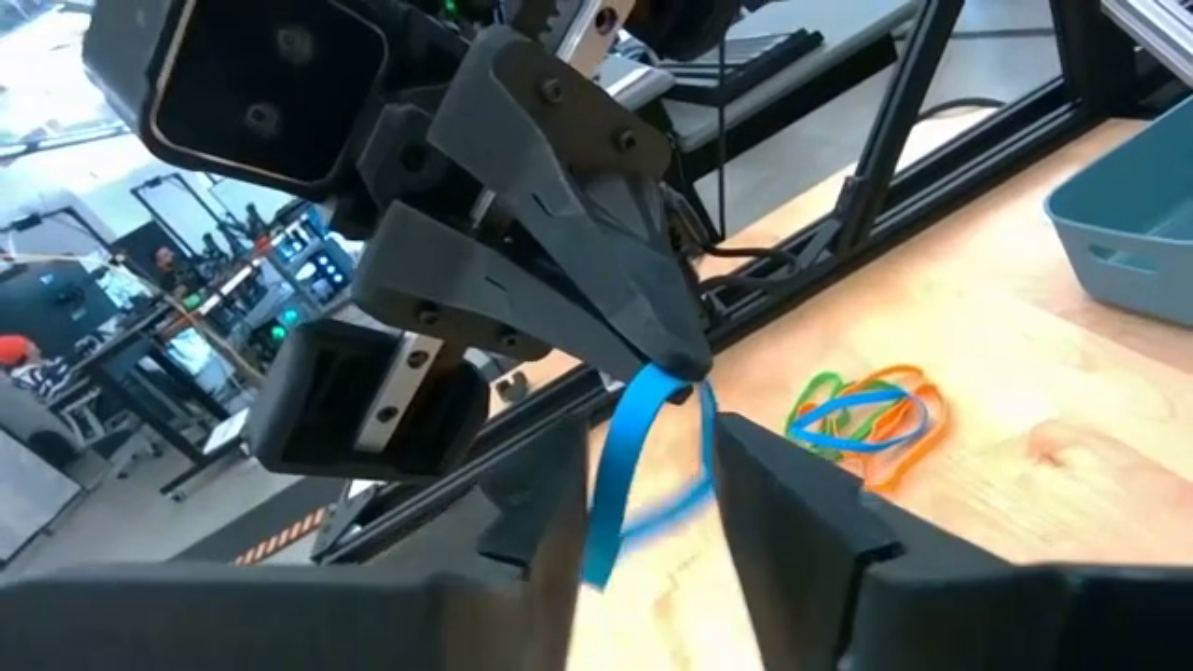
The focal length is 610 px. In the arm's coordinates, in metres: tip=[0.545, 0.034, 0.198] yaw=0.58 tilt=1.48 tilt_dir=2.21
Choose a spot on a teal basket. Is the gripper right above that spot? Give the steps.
Teal basket: pixel (1121, 207)
Where the gripper would land: (657, 446)
Error right in the picture: about 0.233 m
Error up in the picture: about 0.250 m
Picture right, in the arm's axes = (cos(yaw), sin(yaw)) = (cos(0.58), sin(0.58)) = (0.836, 0.548)
Picture up, in the arm's axes = (-sin(yaw), cos(yaw)) = (-0.548, 0.836)
Move = error right * picture right + error up * picture up = 0.233 * (0.836, 0.548) + 0.250 * (-0.548, 0.836) = (0.058, 0.337) m
Goal = tip + move = (0.545, 0.034) + (0.058, 0.337) = (0.603, 0.371) m
Distance to move = sqrt(0.058^2 + 0.337^2) = 0.342 m
Lined up (within 0.02 m)? 0.342 >= 0.02, so no
